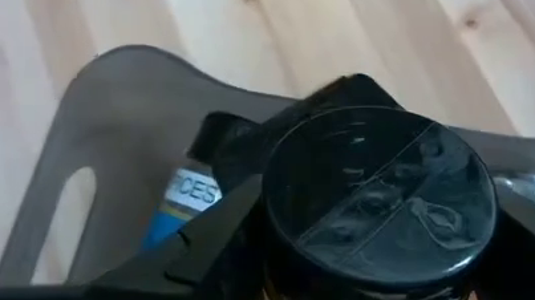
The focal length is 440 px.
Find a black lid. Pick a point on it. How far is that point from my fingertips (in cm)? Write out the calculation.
Where the fingertips would meet: pixel (372, 197), depth ~ 10.9 cm
Black lid: pixel (380, 191), depth ~ 8.3 cm
Ahead = object depth - fingertip depth = 8.3 - 10.9 = -2.6 cm
Right of the fingertips ~ -0.1 cm
Down from the fingertips ~ -0.5 cm
Total distance = sqrt(ahead**2 + right**2 + down**2) = sqrt((-2.6)**2 + (-0.1)**2 + (-0.5)**2) = 2.6 cm
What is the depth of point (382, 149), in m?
0.090
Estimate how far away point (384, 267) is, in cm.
7.2
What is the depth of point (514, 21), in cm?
23.2
